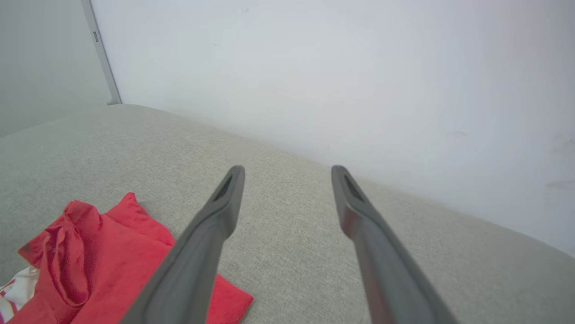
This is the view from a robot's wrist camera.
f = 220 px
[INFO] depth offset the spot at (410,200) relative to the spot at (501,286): 12.4 cm.
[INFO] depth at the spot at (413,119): 48.0 cm.
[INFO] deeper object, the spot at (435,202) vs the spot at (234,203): The spot at (435,202).
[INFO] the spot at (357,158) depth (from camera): 58.4 cm.
